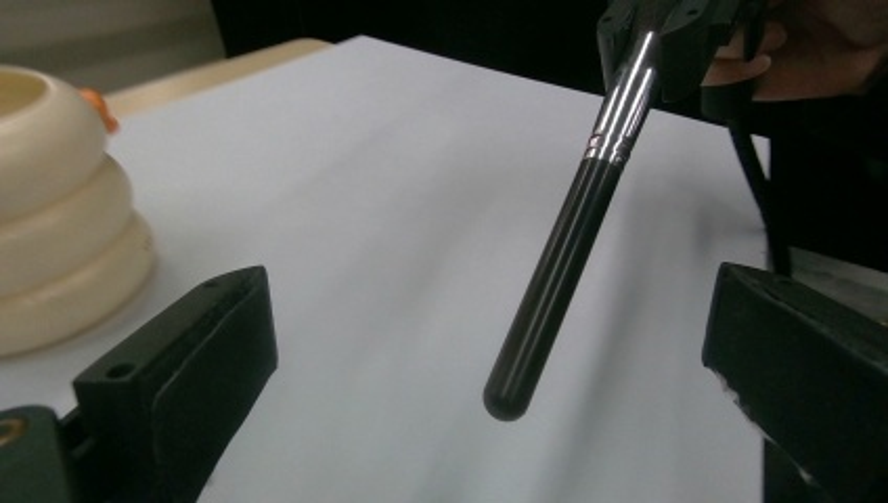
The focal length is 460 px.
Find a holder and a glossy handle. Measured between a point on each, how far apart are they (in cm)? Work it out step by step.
Holder: pixel (53, 210), depth ≈ 18.4 cm
Glossy handle: pixel (566, 246), depth ≈ 12.2 cm
Gap across the image ≈ 19.3 cm
Depth gap = 18.4 − 12.2 = 6.2 cm
Straight-line distance = √(gap across the image² + depth gap²) = √(19.3² + 6.2²) = 20.3 cm
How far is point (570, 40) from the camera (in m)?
0.87
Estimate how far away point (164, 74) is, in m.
1.52
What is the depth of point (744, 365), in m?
0.08
